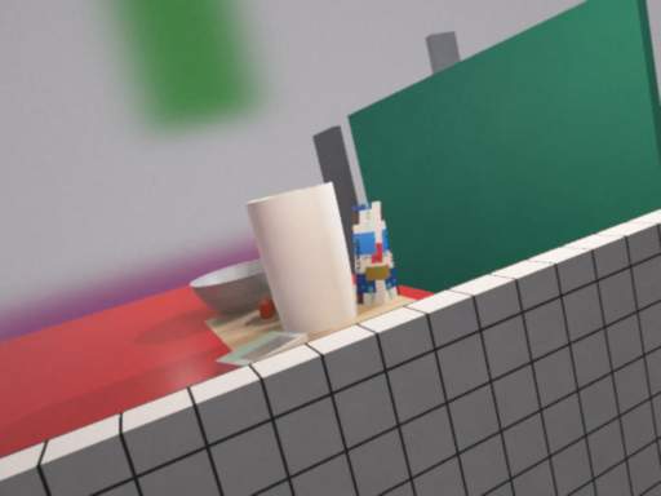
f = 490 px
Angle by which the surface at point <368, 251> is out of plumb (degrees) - 17 deg
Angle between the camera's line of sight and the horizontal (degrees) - 8 deg
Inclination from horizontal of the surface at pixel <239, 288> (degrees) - 70 deg
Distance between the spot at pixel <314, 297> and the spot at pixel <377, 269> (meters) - 0.131 m
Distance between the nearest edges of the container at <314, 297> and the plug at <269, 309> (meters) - 0.053 m
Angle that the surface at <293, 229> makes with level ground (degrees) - 89 deg
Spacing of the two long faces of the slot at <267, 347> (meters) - 0.036 m
